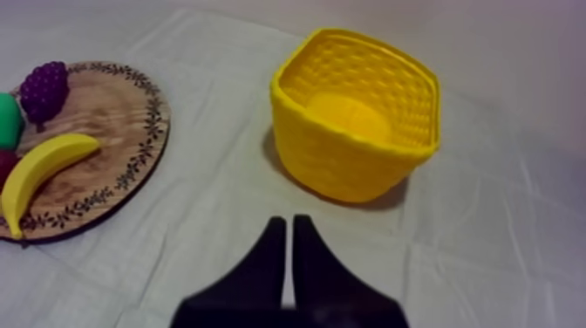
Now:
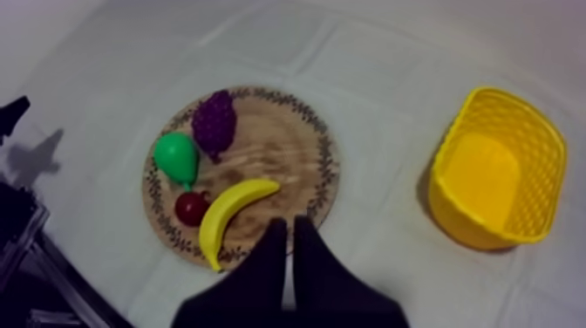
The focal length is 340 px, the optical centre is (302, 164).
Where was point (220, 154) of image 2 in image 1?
[45, 123]
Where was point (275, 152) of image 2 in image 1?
[101, 117]
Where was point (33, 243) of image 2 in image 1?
out of view
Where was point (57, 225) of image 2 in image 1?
out of view
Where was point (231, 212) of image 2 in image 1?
[42, 169]
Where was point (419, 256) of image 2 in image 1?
[273, 215]
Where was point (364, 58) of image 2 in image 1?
[209, 39]
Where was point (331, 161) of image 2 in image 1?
[160, 119]
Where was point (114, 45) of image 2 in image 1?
out of view
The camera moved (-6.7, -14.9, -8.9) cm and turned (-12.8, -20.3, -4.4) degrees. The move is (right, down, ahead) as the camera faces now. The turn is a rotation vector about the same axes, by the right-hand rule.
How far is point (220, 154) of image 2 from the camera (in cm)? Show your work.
In image 1: (45, 123)
Lens distortion: too large to triangulate
Depth by eye ≈ 51.8 cm
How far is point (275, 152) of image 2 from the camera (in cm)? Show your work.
In image 1: (101, 117)
Lens distortion: too large to triangulate
Depth by eye ≈ 51.4 cm
